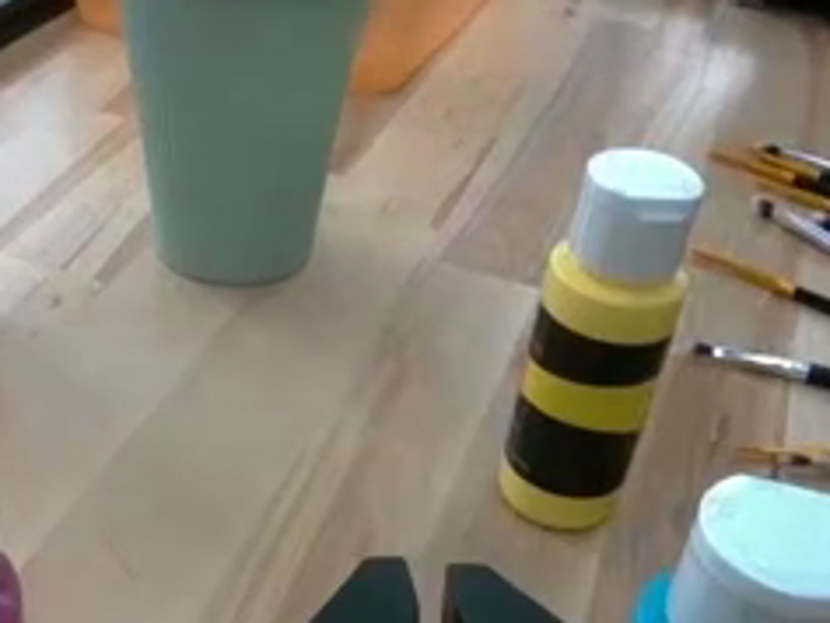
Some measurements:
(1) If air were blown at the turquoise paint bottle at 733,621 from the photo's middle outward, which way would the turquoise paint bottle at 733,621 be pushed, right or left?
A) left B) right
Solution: B)
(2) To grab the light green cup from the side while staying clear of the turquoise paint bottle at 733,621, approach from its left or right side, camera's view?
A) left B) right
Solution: A)
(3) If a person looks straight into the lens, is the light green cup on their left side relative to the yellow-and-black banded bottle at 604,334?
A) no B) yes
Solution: A)
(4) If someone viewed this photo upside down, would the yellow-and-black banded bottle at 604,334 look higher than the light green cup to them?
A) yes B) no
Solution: A)
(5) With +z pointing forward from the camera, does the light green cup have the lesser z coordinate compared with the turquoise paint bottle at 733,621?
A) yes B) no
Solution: B)
